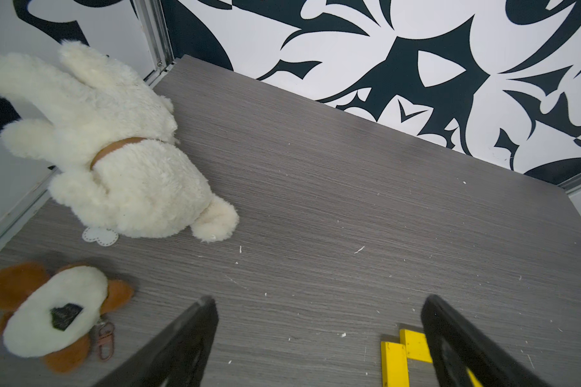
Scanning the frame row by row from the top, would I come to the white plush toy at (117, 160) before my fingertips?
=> yes
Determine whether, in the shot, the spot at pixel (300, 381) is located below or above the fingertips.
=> below
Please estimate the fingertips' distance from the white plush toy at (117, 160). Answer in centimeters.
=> 25.5 cm
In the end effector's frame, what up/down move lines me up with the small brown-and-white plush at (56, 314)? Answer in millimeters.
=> 101 mm down
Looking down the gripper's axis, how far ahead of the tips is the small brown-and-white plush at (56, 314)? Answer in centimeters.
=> 6.7 cm
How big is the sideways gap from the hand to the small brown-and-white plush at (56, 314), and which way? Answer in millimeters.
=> 238 mm left
